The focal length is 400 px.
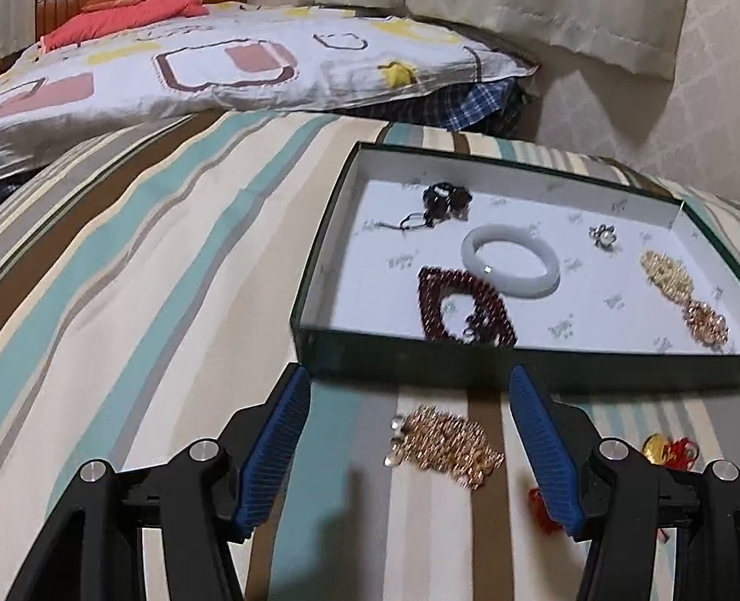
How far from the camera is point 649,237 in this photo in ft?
1.004

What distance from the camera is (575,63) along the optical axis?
31.63 inches

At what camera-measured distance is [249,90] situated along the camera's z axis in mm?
569

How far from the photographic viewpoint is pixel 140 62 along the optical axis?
1.810 ft

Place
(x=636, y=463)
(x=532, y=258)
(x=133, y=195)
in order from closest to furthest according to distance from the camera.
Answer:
(x=636, y=463) < (x=532, y=258) < (x=133, y=195)

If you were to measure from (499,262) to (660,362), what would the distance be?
128 mm

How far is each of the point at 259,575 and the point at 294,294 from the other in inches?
5.93

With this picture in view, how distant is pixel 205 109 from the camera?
524 mm

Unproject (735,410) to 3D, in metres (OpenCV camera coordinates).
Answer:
(0.225, 0.076, 0.169)

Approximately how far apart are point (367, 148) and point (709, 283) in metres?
0.326

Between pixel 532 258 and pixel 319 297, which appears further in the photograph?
pixel 532 258

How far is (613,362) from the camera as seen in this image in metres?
0.164

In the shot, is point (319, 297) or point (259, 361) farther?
point (319, 297)

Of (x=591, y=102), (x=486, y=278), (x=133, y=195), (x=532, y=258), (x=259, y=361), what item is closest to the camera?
(x=259, y=361)

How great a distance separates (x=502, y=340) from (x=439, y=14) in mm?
1163

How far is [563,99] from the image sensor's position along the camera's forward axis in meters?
0.885

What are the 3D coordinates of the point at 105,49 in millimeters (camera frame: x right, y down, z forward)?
(-712, -621, 727)

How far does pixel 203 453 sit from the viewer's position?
0.073 meters

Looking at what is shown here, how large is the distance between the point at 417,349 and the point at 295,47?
760 mm

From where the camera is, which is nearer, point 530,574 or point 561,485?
point 561,485

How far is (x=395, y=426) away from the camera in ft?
0.564

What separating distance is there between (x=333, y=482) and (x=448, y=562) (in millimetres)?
56

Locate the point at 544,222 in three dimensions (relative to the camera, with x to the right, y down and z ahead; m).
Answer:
(0.144, -0.064, 0.307)
